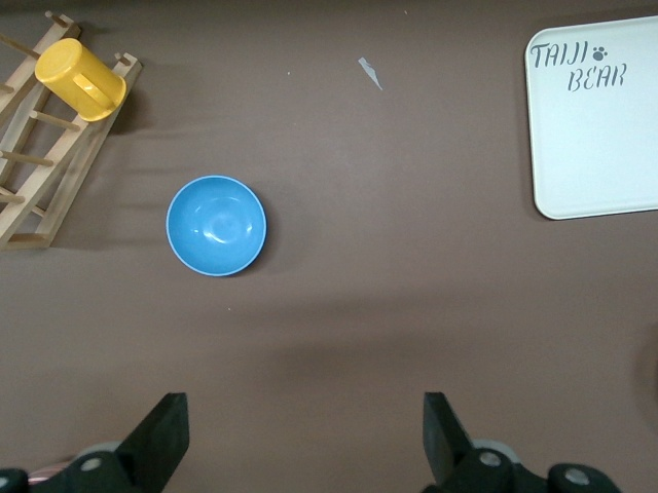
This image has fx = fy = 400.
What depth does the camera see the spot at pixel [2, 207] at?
The camera is 0.572 m from the spot at pixel [2, 207].
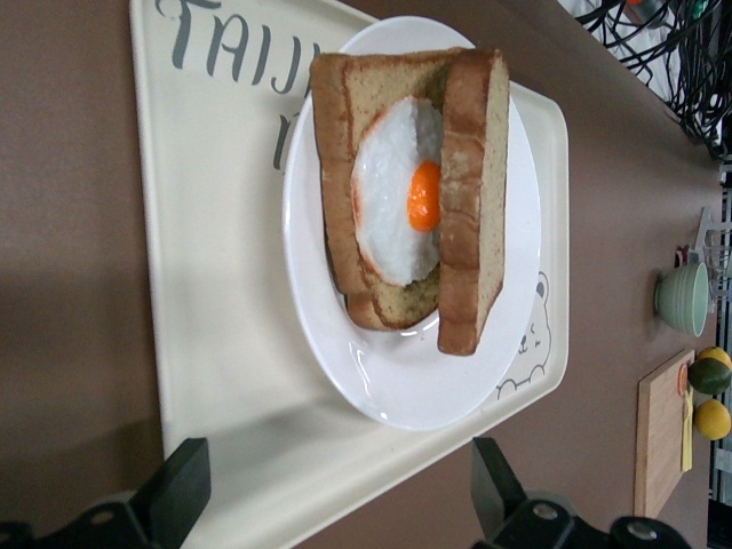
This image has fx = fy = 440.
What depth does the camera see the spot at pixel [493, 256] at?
The camera is 0.236 m from the spot at pixel [493, 256].
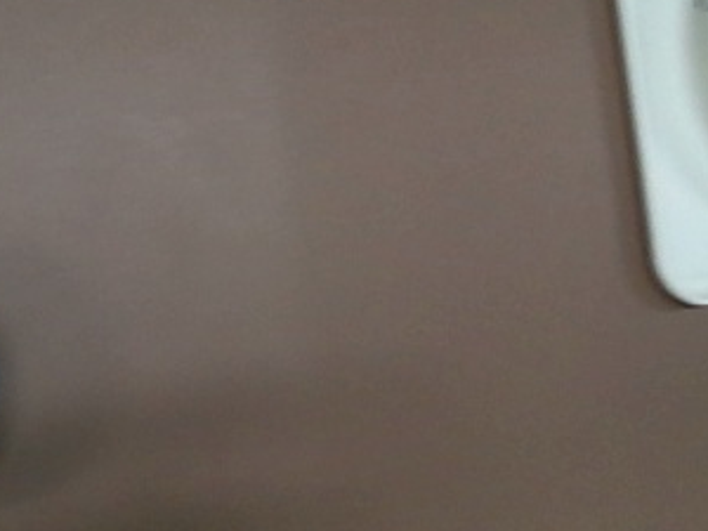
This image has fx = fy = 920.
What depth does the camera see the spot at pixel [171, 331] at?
The camera is 0.469 m from the spot at pixel [171, 331].
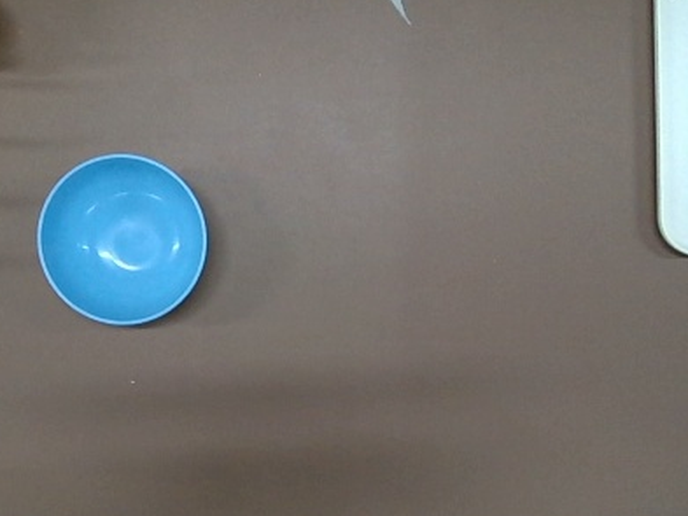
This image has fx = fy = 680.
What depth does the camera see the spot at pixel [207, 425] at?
The camera is 0.577 m from the spot at pixel [207, 425].
